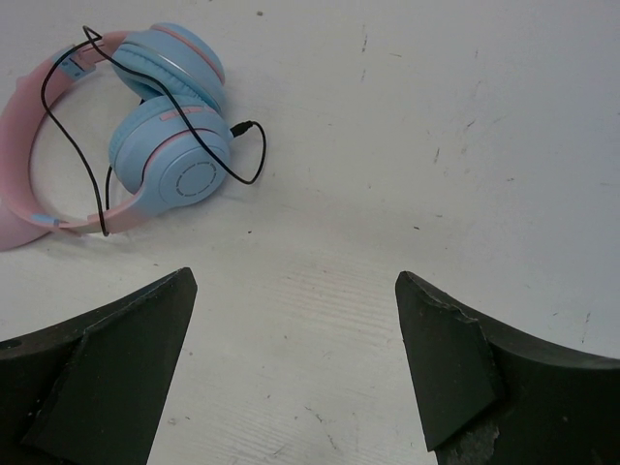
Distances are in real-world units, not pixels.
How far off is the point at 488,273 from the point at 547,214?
7.2 cm

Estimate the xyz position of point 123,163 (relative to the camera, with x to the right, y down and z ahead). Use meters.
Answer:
(-0.128, -0.051, 0.258)

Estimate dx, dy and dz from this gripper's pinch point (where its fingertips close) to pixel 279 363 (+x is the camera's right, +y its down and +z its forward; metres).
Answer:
(-0.016, 0.075, 0.129)

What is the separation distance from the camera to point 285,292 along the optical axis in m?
0.29

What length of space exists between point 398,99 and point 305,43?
107 millimetres

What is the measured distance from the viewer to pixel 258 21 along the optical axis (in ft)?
1.22

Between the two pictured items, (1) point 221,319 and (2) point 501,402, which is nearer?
(2) point 501,402

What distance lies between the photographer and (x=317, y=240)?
304 millimetres

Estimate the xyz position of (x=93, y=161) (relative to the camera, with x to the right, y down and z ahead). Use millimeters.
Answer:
(-194, -69, 336)

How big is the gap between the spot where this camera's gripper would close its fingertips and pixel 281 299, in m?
0.15

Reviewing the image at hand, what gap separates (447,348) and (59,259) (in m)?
0.32

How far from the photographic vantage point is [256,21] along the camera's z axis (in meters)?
0.37

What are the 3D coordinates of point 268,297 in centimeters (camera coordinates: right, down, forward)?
(-3.2, 4.6, 29.3)

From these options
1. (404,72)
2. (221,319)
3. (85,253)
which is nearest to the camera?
(221,319)

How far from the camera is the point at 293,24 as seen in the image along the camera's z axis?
37.0 centimetres

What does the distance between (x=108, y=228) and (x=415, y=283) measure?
24.0 cm

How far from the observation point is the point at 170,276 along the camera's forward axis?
133 mm

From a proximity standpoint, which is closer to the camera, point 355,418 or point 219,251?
point 355,418

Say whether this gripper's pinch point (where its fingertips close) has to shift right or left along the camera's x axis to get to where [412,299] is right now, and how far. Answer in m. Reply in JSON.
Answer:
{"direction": "right", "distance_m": 0.041}

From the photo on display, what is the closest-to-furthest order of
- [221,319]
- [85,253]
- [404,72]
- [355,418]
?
[355,418] → [221,319] → [85,253] → [404,72]

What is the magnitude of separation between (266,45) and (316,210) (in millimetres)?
178

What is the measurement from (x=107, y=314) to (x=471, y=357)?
8.9cm

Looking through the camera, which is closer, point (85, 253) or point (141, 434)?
point (141, 434)

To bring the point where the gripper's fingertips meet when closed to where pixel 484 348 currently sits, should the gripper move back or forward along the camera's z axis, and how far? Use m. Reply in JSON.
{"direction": "back", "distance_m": 0.069}

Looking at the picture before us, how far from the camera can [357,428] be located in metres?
0.26

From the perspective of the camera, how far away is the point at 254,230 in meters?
0.31

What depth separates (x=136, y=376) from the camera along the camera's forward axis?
0.10 meters
